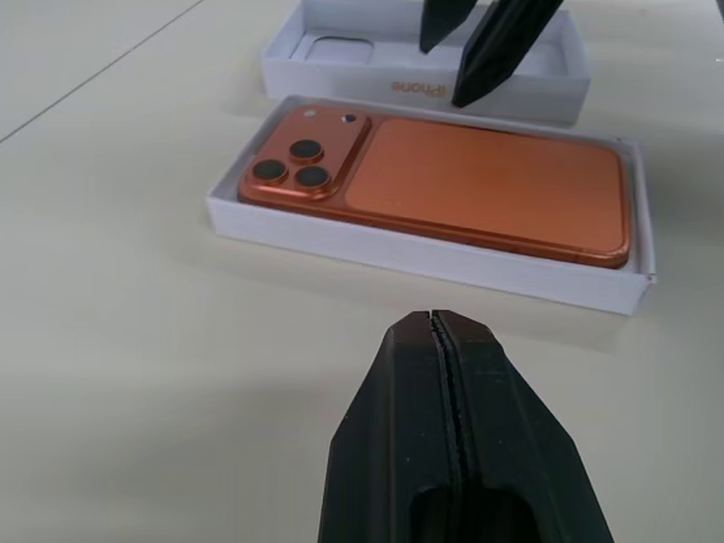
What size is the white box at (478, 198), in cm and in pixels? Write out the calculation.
Actual span ~ 17.6 cm
Edges: (241, 152), (651, 232)
Span in pixels = sqrt((651 - 241)**2 + (232 - 152)**2) = 418 px
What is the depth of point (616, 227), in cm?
18.9
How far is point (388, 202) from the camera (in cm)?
19.8
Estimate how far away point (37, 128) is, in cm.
27.6
